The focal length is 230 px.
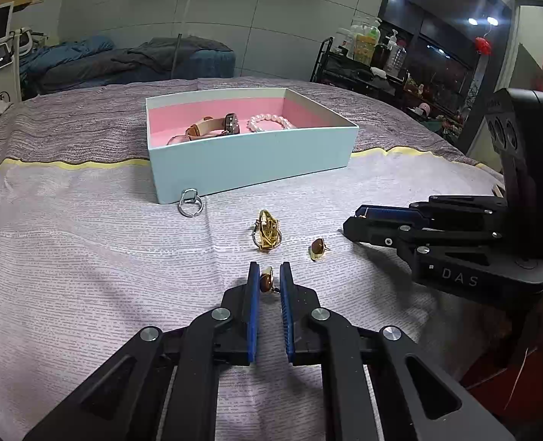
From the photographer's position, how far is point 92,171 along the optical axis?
17.8cm

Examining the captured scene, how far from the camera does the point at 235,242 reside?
15.1 centimetres

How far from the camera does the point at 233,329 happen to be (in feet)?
0.251

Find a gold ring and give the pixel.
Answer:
(268, 233)

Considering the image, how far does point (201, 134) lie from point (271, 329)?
0.226m

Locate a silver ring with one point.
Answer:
[191, 203]

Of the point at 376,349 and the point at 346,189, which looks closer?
the point at 376,349

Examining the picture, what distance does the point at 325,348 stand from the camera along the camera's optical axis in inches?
2.63

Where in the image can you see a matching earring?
(318, 249)

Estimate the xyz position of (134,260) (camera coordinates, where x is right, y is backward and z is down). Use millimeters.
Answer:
(-82, -122, 25)

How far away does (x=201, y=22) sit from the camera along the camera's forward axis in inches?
42.59

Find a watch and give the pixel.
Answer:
(216, 127)

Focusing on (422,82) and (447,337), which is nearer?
(447,337)

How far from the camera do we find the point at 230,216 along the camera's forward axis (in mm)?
168

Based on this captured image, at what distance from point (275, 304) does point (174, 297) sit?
0.054m

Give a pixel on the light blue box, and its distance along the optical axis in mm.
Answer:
[254, 157], 178 mm

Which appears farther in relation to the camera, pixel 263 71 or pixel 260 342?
pixel 263 71

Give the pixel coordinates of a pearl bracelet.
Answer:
(269, 121)

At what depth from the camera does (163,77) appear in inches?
29.60

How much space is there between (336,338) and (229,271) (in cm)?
8.2

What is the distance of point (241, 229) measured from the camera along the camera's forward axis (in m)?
0.160

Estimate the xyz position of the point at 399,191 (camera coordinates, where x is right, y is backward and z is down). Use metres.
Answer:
(0.137, -0.223, -0.029)

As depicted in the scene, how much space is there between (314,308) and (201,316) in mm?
43
